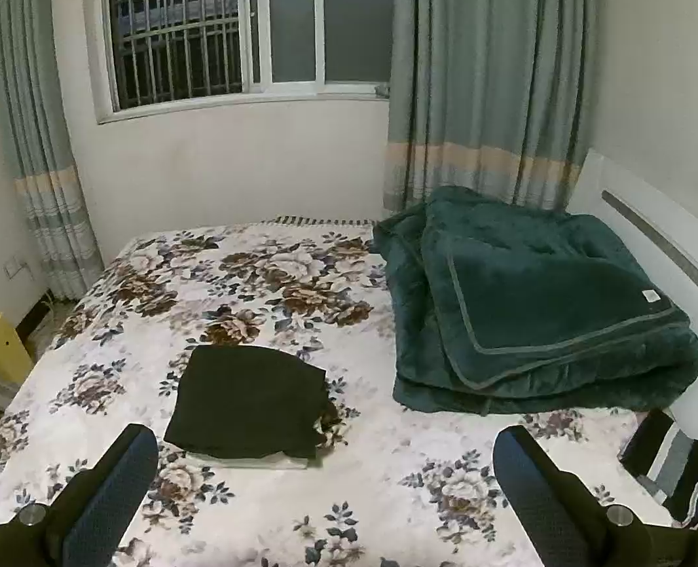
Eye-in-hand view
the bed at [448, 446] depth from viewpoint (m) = 0.952
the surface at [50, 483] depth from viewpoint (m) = 0.734
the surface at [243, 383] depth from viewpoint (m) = 1.058
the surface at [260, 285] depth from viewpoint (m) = 1.461
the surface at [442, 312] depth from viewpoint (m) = 1.016
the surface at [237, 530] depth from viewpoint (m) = 0.739
